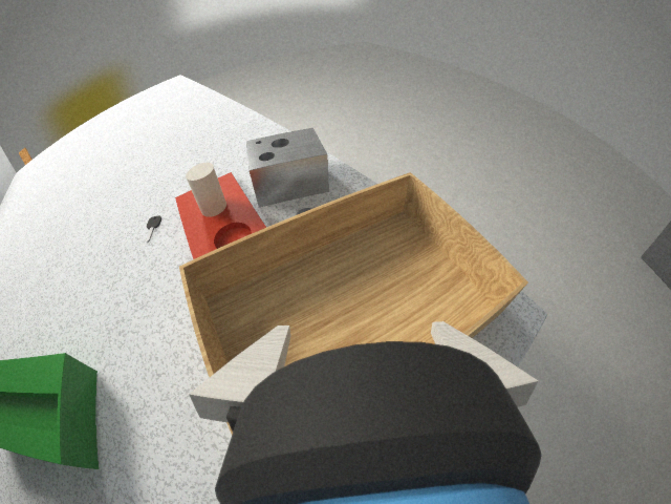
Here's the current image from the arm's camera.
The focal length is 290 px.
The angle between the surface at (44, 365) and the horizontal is 0 deg.
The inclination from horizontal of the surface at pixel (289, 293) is 0 deg.
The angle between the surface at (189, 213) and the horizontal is 0 deg.
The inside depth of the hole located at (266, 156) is 1.2 cm.
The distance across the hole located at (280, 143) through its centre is 2.5 cm.
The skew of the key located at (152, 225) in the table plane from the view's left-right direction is 82 deg.
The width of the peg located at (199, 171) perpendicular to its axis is 3.7 cm.
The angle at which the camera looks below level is 51 deg.
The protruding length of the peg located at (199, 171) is 6.2 cm.
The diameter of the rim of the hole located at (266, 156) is 2.1 cm.
